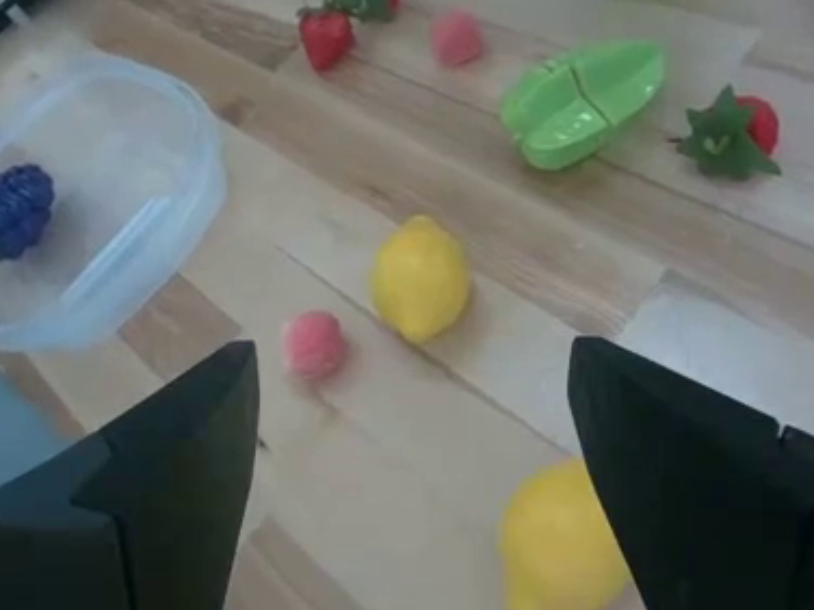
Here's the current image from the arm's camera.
Query: In the actual world, the yellow lemon at [421, 280] is how far from the purple berry at [3, 210]? No need to be exact.
Result: 25 cm
Query: Next: the yellow lemon at [421, 280] or the purple berry at [3, 210], which is closer to the camera?
Result: the yellow lemon
Query: the yellow lemon at [421, 280] broader than 3 cm
Result: yes
